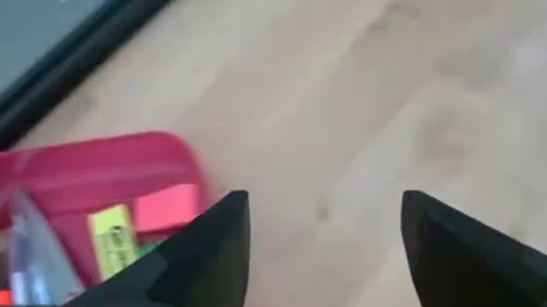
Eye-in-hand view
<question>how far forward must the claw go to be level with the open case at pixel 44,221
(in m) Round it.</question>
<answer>0.12 metres</answer>
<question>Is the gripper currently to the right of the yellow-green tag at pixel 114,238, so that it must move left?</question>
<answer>yep</answer>
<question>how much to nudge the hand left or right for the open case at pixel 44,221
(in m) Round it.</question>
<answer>left: 0.14 metres</answer>
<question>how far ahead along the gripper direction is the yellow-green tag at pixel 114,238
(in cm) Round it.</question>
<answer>11 centimetres</answer>
